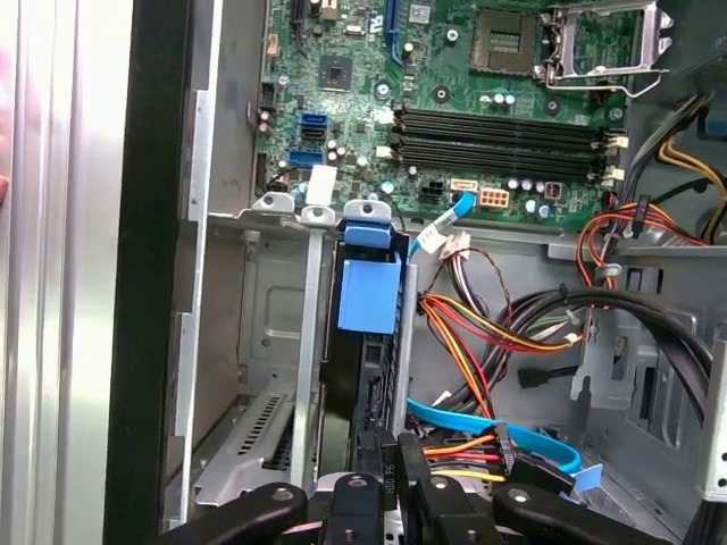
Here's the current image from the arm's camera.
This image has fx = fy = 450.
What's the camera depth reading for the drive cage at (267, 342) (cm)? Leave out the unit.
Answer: 32
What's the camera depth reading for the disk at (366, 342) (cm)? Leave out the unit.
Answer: 17
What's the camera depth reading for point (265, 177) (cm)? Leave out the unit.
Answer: 30
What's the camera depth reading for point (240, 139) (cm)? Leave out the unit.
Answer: 27
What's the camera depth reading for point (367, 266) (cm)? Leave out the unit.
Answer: 17
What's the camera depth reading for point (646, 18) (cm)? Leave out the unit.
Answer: 28
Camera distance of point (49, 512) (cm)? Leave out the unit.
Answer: 33
